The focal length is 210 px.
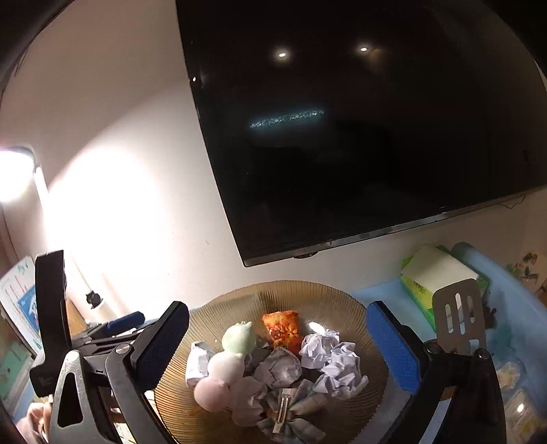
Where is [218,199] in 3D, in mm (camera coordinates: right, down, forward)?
(-84, -60, 309)

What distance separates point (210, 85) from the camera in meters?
0.159

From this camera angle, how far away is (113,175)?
0.921ft

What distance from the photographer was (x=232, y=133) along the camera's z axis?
17.8 cm

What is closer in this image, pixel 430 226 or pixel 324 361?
pixel 324 361

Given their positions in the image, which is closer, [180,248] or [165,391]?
[165,391]

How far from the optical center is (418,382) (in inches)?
1.82

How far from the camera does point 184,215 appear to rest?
317 millimetres

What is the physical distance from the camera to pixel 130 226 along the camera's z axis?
1.055 feet

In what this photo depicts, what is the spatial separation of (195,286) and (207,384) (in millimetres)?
219

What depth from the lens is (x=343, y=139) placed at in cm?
17.6

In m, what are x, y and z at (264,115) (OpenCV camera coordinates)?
(-0.008, -0.115, 0.171)

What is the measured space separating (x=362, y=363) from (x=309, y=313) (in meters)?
0.124

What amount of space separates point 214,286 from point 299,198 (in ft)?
0.832

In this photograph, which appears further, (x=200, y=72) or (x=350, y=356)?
(x=350, y=356)

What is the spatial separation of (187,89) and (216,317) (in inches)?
14.15

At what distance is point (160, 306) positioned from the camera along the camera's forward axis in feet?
1.298
